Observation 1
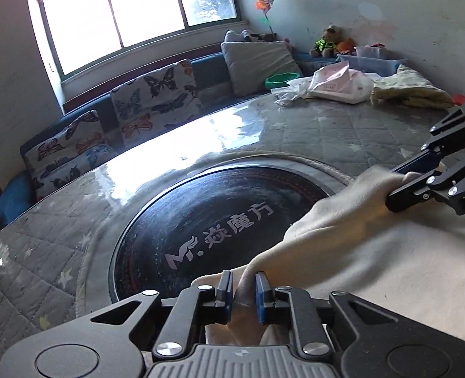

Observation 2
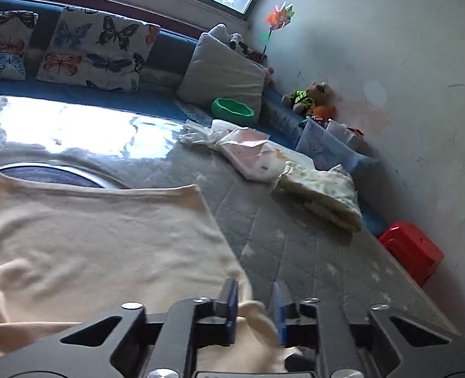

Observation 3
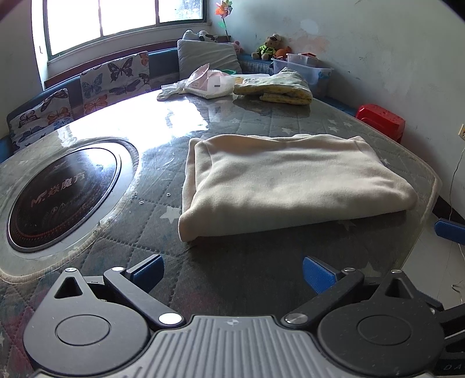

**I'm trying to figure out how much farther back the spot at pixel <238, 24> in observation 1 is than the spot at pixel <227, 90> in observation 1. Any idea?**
around 57.6 cm

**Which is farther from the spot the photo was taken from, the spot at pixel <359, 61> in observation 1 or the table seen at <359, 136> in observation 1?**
the spot at pixel <359, 61> in observation 1

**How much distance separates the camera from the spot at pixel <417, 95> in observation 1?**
around 39.0 cm

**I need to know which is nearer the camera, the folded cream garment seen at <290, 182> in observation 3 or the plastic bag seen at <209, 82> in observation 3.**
the folded cream garment

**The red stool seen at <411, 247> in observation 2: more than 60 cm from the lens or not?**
yes

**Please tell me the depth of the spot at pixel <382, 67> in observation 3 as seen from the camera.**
around 99.1 cm

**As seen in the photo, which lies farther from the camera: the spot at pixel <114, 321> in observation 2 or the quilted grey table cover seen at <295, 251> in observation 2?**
the quilted grey table cover seen at <295, 251> in observation 2

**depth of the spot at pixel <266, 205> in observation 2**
around 53.5 cm

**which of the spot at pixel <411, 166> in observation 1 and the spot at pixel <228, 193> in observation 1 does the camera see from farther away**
the spot at pixel <228, 193> in observation 1

